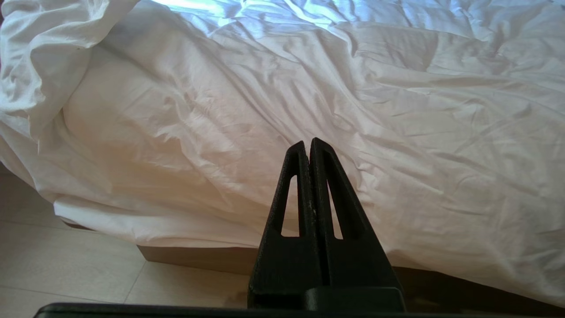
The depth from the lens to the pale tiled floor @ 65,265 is 86.5 cm.
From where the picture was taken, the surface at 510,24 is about 66.7 cm away.
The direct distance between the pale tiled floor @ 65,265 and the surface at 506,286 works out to 107.5 cm.
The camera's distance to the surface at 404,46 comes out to 55.6 cm.
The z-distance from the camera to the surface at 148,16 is 50.5 cm.
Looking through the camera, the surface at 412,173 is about 37.7 cm away.
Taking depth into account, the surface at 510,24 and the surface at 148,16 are 78.4 cm apart.
